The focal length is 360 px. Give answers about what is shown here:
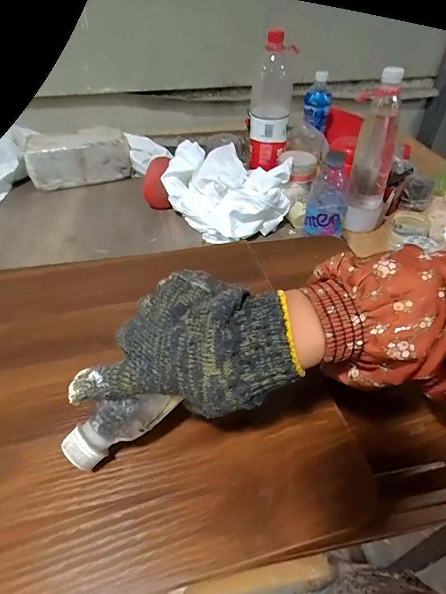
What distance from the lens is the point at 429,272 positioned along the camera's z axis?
22.4cm

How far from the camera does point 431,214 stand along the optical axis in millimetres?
691

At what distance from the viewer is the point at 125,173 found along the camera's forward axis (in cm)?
89.4

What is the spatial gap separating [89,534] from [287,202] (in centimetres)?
62.6

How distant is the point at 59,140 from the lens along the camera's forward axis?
0.811 metres

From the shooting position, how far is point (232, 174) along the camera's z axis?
0.740m

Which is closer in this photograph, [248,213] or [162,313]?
[162,313]

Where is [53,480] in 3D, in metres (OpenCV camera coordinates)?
(-0.127, 0.137, 0.271)

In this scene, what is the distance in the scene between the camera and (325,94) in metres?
0.822

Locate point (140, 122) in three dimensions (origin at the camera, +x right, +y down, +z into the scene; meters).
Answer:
(-0.260, -0.553, 1.145)

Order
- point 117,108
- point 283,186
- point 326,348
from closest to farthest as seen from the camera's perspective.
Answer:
1. point 326,348
2. point 283,186
3. point 117,108

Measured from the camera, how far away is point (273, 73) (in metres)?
0.704

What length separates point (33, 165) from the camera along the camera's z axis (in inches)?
31.46

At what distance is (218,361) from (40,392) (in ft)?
0.615

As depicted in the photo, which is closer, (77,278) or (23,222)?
(77,278)

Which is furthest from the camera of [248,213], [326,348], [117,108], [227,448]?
[117,108]

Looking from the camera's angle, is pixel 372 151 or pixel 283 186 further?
pixel 283 186

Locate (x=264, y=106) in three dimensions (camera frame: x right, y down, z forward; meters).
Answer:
(0.087, -0.396, 0.756)

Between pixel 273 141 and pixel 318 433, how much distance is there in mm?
656

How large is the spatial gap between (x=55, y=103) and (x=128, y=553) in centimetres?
116.8

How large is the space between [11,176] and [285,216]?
64.0cm

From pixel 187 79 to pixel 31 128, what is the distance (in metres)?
0.542

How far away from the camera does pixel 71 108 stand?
40.14 inches
